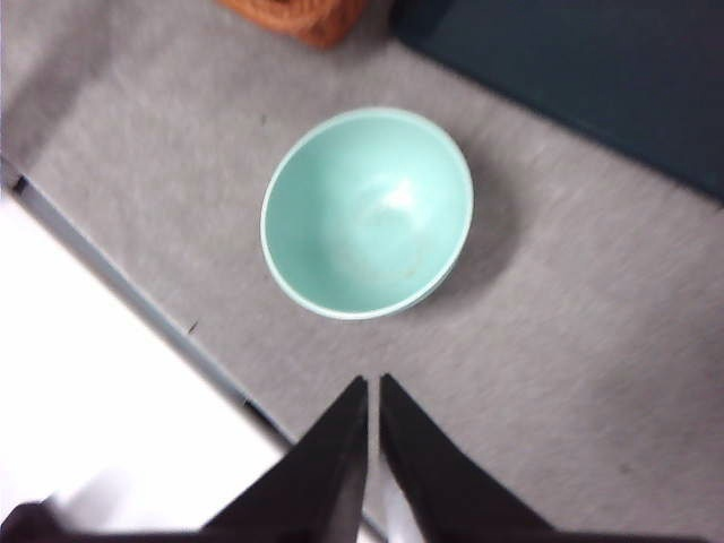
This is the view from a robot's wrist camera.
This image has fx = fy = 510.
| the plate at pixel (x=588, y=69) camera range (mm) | 319 |
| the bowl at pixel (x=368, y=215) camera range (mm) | 332 |
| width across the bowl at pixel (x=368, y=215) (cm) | 11.8 |
